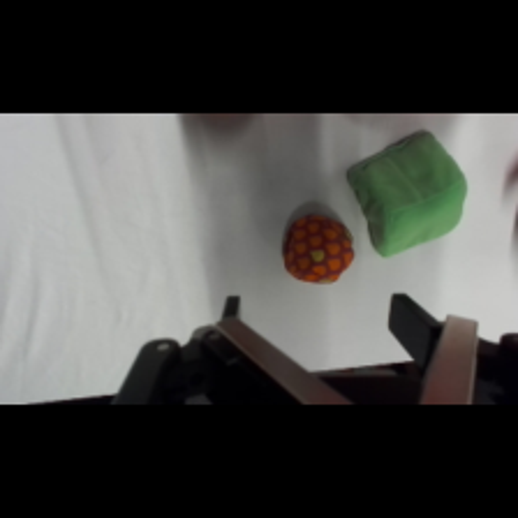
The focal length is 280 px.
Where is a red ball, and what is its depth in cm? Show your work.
Position in the image: (317, 248)
Opposite edges: (317, 213), (317, 283)
Span in pixels = 283 - 213 = 70 px
Actual span ≈ 6.3 cm
Distance = focal length * actual span / span in pixels = 280 * 6.3 / 70 = 25.2 cm
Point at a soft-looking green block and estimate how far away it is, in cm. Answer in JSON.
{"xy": [408, 193], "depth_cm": 24.7}
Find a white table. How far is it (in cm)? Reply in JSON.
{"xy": [116, 232], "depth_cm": 28.9}
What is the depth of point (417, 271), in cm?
30.8
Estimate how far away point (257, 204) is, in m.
0.282
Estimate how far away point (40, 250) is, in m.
0.294
